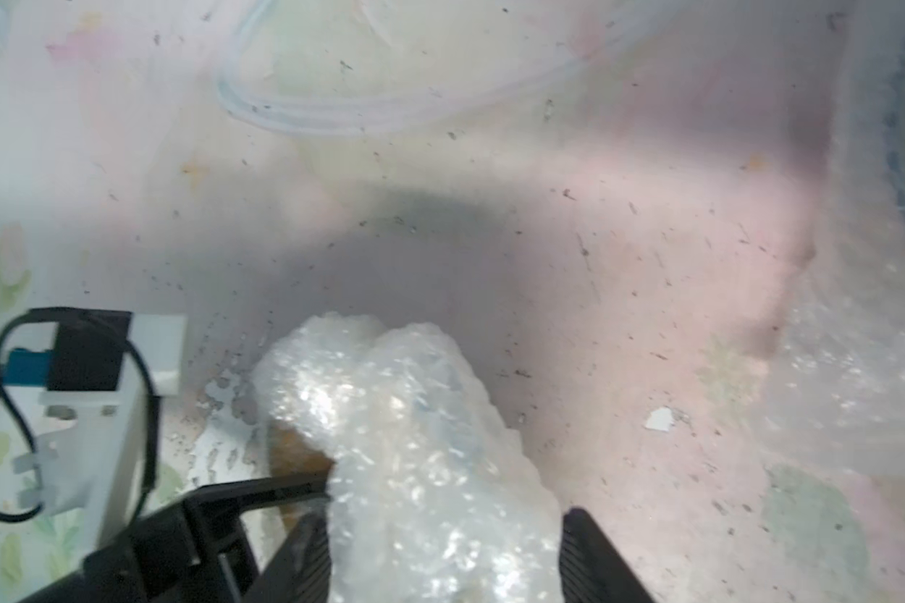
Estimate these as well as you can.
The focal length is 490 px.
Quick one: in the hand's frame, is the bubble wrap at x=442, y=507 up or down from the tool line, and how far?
51 mm down
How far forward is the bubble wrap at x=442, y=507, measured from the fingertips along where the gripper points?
42 mm
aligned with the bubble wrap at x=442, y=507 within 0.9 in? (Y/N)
N
